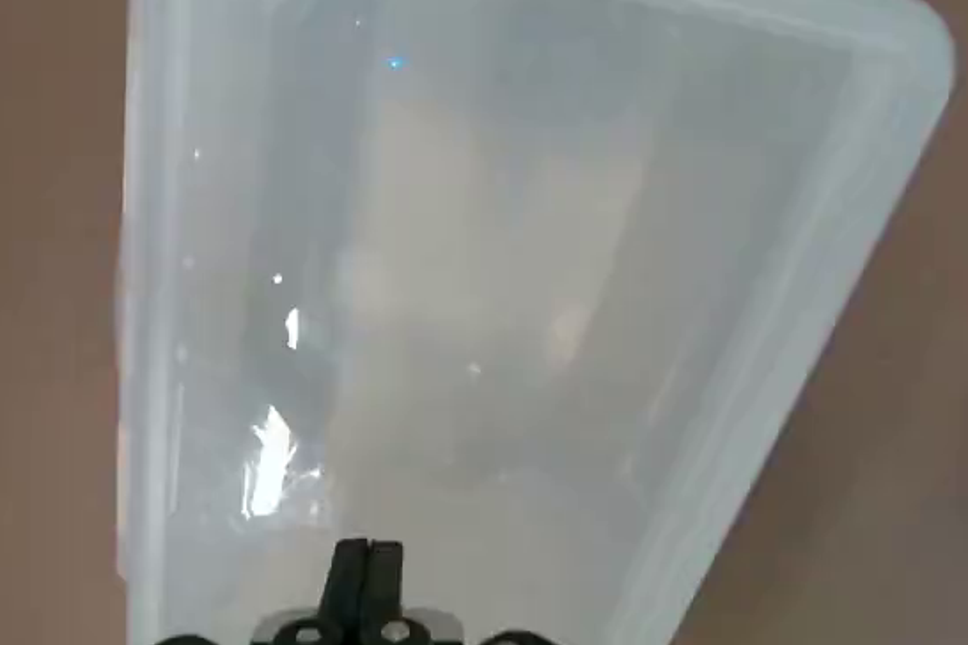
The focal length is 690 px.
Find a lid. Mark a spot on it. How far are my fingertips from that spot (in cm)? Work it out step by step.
Where the fingertips would meet: at (374, 569), depth ≈ 15.6 cm
Lid: at (500, 256), depth ≈ 25.2 cm
Forward = object depth - fingertip depth = 25.2 - 15.6 = 9.6 cm
Right of the fingertips ≈ 4.1 cm
Down from the fingertips ≈ -8.1 cm
Straight-line distance = √(forward² + right² + down²) = √(9.6² + 4.1² + (-8.1)²) = 13.2 cm
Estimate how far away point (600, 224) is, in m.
0.247
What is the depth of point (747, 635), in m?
0.350
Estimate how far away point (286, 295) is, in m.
0.263
